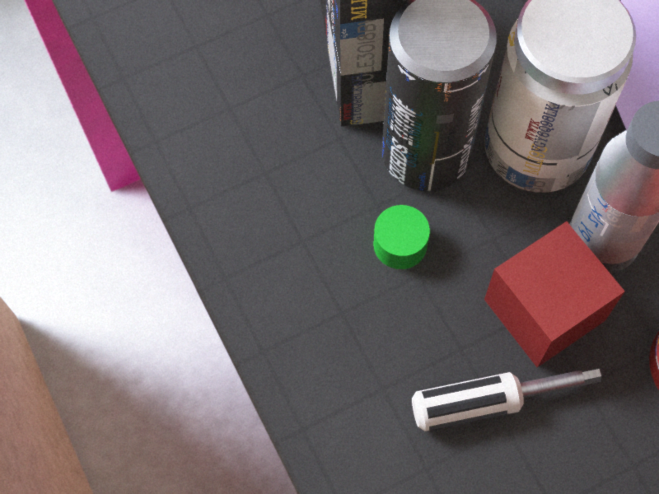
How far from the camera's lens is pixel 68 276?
4.998ft

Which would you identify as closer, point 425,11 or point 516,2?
point 425,11

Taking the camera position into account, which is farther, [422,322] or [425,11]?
[422,322]

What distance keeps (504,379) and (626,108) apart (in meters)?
0.19

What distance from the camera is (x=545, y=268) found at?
0.61 metres

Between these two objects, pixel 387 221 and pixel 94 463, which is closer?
pixel 387 221

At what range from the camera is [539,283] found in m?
0.60

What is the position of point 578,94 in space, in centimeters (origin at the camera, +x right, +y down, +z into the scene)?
(12.4, -7.6, 57.0)

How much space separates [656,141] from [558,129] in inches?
2.80

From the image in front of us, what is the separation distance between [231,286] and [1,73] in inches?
43.36

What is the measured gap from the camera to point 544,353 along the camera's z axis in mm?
613

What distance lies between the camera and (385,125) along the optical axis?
0.64 meters

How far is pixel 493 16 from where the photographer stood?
72.4cm

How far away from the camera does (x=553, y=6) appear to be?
1.883 ft

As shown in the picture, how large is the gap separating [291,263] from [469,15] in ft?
0.59

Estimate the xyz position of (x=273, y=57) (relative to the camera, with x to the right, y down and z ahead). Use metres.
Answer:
(-0.035, -0.119, 0.715)

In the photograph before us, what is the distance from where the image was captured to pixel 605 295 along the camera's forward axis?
601 millimetres

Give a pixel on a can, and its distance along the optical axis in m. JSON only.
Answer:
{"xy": [435, 90], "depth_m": 0.565}

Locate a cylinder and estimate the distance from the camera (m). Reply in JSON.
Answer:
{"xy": [401, 236], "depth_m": 0.645}
